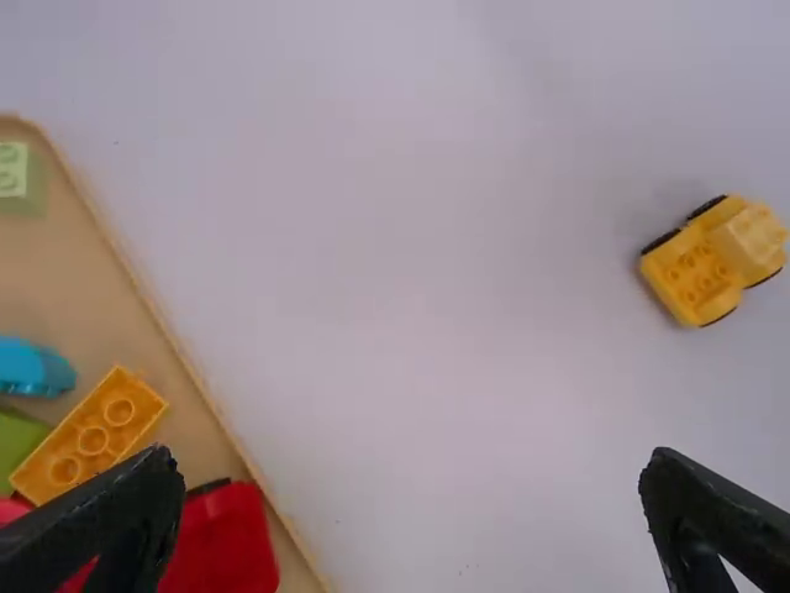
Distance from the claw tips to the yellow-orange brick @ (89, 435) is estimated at 7.8 inches.
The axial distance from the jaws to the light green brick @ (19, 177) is 7.3 inches.
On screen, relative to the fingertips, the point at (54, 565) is lower.
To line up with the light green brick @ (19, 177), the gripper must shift left.
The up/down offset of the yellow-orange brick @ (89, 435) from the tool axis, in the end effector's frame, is 3.2 inches down.
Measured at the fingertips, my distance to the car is 11.1 inches.
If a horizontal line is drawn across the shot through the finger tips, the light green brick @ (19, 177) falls above it.
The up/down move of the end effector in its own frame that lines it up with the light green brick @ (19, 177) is 0.8 inches up.
